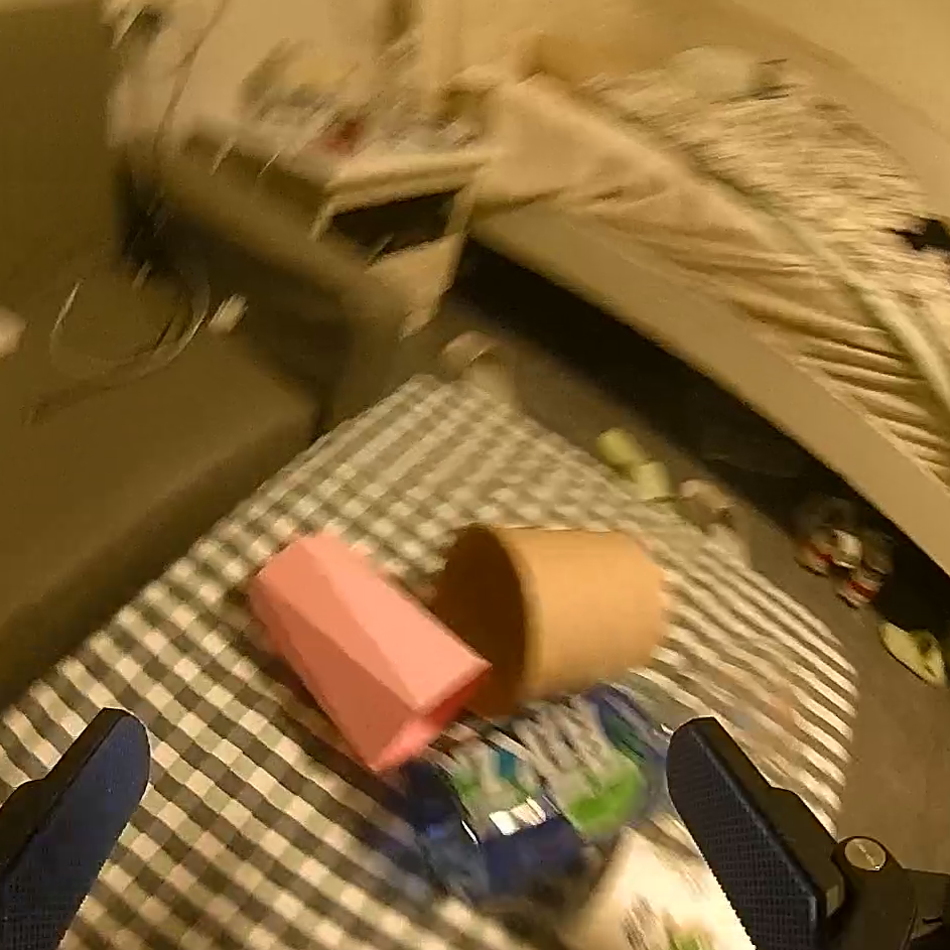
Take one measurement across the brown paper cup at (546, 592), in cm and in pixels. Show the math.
Real size ≈ 7.1 cm
Opposite edges: (525, 528), (579, 689)
Size in pixels = sqrt((579 - 525)^2 + (689 - 528)^2) = 170 px
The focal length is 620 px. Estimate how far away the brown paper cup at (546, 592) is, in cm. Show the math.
Depth = focal length * real size / size in pixels = 620 * 7.1 / 170 = 25.9 cm
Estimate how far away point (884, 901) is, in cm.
5.2
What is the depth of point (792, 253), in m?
0.92
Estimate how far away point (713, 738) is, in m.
0.10
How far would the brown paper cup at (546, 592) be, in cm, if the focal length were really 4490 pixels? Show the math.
Depth = focal length * real size / size in pixels = 4490 * 7.1 / 170 = 187.5 cm
